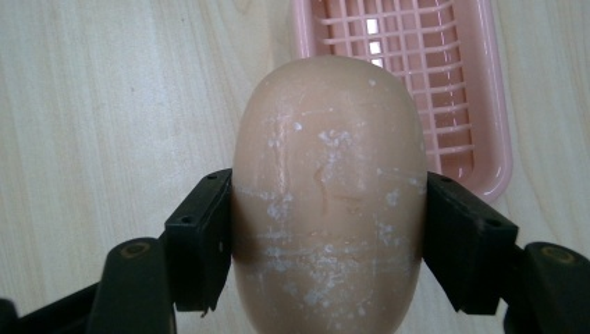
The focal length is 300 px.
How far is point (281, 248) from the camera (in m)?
0.07
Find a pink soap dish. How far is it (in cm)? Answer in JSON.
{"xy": [426, 38], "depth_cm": 14.6}
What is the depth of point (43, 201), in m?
0.16
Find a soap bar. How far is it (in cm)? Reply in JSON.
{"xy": [329, 178], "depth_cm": 6.8}
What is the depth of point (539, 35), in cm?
16.2
